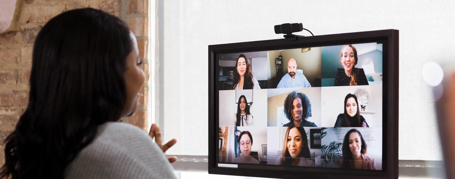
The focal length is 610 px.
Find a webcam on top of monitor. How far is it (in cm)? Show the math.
Location: (290, 30)
Endpoints: (275, 30), (314, 35)
Size in the image = √((314 - 275)² + (35 - 30)²) = 39 px
Real size ≈ 12.5 cm
Depth = focal length · real size / size in the image = 610 · 12.5 / 39 = 195.5 cm
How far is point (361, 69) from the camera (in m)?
1.84
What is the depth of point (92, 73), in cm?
124.8
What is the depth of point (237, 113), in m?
2.02
